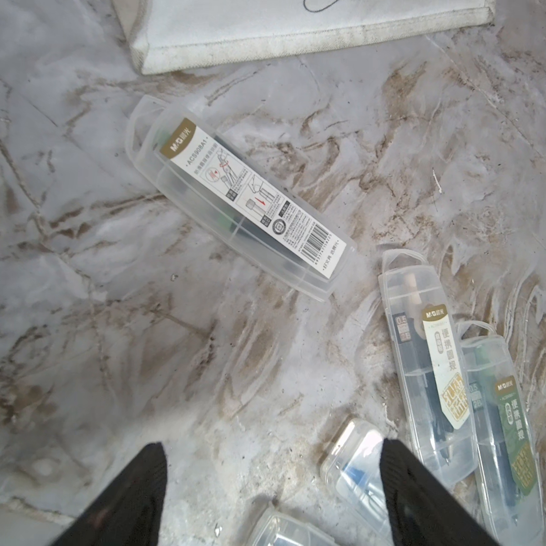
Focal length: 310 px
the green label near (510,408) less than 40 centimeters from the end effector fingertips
yes
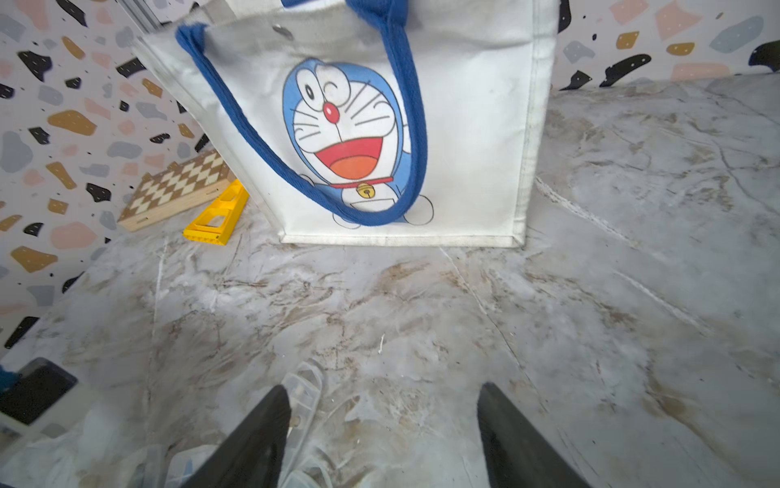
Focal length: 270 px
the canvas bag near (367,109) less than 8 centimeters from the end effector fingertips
no
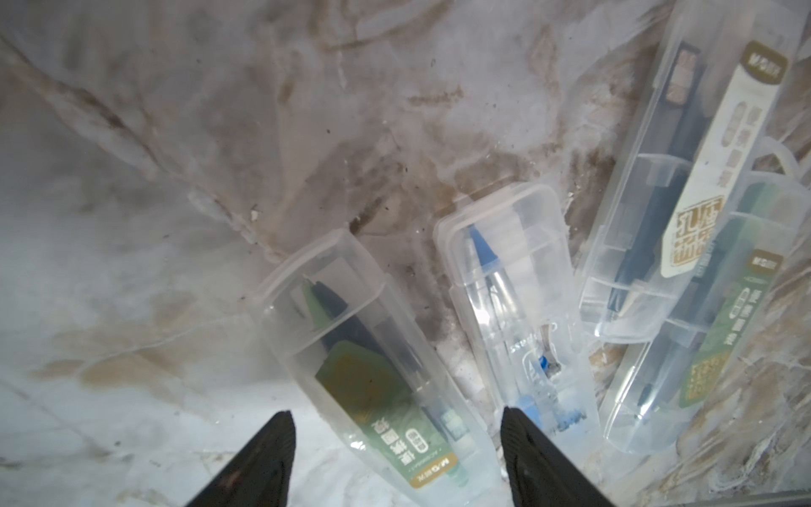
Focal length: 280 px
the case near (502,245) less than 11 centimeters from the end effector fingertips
yes
